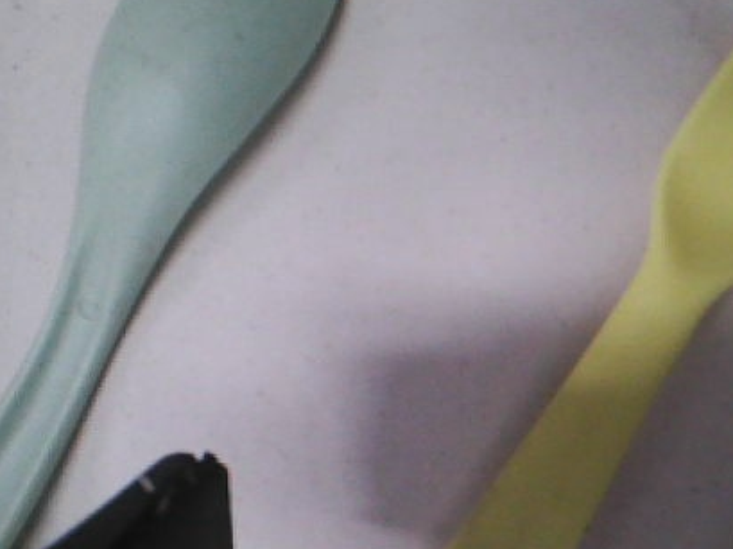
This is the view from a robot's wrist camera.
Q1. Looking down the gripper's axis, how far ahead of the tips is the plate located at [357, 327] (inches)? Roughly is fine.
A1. Only counting the approach direction, the plate located at [357, 327] is forward of the fingertip plane by 2 inches.

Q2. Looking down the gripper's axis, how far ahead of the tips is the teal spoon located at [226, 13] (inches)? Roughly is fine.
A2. Only counting the approach direction, the teal spoon located at [226, 13] is forward of the fingertip plane by 2 inches.

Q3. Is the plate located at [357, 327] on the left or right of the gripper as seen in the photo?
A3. To grasp the plate located at [357, 327], the jaws have to slide left.

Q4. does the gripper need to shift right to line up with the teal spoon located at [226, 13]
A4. Nope.

